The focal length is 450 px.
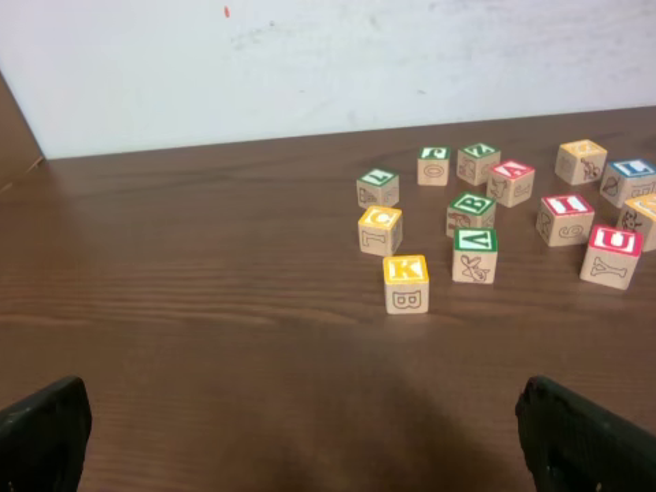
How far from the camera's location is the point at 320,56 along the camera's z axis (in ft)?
1.82

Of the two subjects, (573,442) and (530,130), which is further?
(530,130)

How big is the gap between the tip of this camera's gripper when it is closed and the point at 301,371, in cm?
20.7

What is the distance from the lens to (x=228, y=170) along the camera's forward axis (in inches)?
22.11

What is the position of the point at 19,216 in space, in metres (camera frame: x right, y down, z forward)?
(-0.386, -0.037, 0.528)

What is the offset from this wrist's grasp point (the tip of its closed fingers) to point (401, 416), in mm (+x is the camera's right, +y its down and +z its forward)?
(49, 66, 167)

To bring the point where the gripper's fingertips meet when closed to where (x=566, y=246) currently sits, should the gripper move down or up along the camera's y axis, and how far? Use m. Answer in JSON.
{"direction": "up", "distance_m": 0.033}

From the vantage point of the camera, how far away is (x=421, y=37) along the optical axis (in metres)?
0.53

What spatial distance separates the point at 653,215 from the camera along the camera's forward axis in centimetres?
33.8

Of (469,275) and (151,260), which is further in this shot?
(151,260)

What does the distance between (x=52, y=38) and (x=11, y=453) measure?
26.11 inches

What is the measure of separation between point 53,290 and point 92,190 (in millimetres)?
208

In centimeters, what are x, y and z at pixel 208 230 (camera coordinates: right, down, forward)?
(-12.4, -1.6, 45.1)

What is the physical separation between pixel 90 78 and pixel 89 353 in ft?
1.44

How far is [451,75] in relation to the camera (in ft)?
1.83

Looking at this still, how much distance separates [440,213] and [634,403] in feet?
0.71

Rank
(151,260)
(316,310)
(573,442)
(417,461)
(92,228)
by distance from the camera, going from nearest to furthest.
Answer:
(573,442) → (417,461) → (316,310) → (151,260) → (92,228)

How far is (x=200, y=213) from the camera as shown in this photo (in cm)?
48.0

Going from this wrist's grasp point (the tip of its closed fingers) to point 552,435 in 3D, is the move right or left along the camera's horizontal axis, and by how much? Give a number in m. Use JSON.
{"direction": "right", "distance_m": 0.048}

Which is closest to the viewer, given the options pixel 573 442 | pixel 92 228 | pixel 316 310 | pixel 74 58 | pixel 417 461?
pixel 573 442

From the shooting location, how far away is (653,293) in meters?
0.32

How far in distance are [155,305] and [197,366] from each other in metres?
0.09

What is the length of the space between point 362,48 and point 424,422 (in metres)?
0.45

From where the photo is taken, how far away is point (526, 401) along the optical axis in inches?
3.76

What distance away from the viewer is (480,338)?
302 mm

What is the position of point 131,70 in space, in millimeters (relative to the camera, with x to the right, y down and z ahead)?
(-266, -238, 583)
